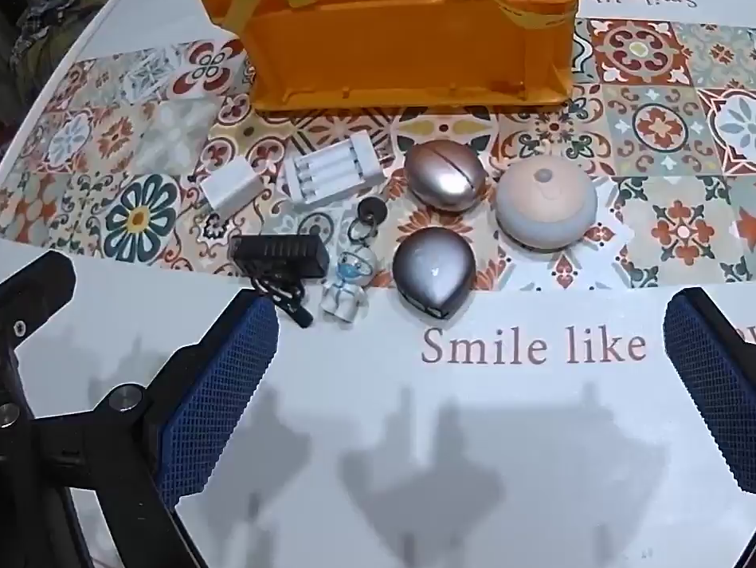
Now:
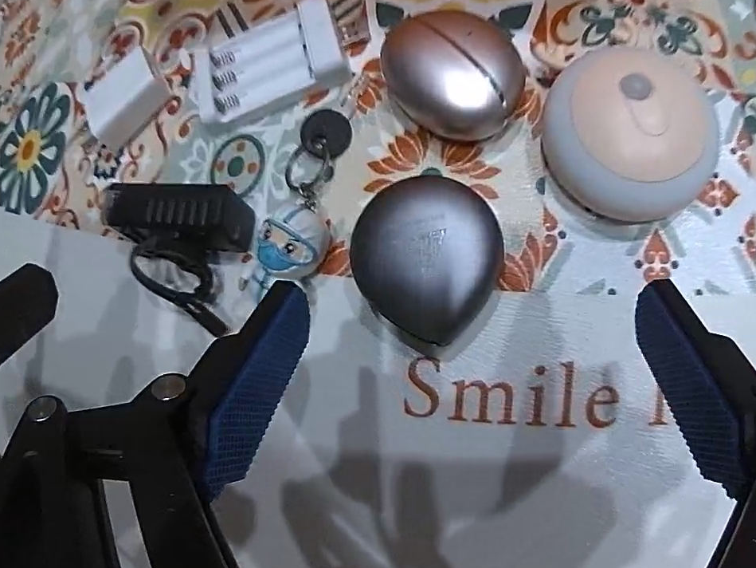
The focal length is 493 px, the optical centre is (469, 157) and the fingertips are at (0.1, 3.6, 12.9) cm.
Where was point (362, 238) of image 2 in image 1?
[399, 260]
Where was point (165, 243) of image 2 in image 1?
[274, 269]
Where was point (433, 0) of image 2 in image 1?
[431, 134]
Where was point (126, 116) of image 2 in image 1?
[233, 199]
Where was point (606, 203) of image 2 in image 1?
[532, 240]
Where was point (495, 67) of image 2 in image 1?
[469, 171]
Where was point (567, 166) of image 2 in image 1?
[509, 222]
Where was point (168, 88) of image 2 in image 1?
[262, 183]
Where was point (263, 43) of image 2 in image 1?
[327, 158]
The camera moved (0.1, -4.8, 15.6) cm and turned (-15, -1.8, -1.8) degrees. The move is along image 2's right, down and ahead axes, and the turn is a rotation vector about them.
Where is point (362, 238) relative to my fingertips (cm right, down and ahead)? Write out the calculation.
Same point in image 1: (399, 260)
Lens distortion: small
With the camera's turn undone = (399, 260) rotated by (15, 1.8, 1.8) degrees = (415, 127)
Shift in y = 127 − 238 = -111 px
Pixels from centre = 127 − 157 = -30 px
Depth = (focal length × move down − pixels from centre × move ahead) / shift = (493 × (-4.8) − (-30) × 15.6) / (-111) = (-2366.4 − (-468)) / (-111) = -1898.4 / (-111) = 17.1 cm
Right of the camera = (x − centre x) × depth / focal length = (362 − 469) × 17.1 / 493 = -3.7 cm
Down from the camera = (y − centre y) × depth / focal length = (238 − 157) × 17.1 / 493 = 2.8 cm
From the fingertips = (right, down, depth) − fingertips = (-3.7, 2.8, 17.1) − (0.1, 3.6, 12.9) = (-3.8, -0.8, 4.2) cm
Is that point where the fingertips would close? no
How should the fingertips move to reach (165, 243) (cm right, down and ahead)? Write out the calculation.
Same point in image 1: (274, 269)
Lens distortion: too large to triangulate
Estimated depth ≈ 17.1 cm
Right of the camera ≈ -12.4 cm
Down from the camera ≈ 3.5 cm
From the fingertips = (right, down, depth) − fingertips = (-12.4, 3.5, 17.1) − (0.1, 3.6, 12.9) = (-12.5, -0.1, 4.2) cm
Is that point where the fingertips would close? no
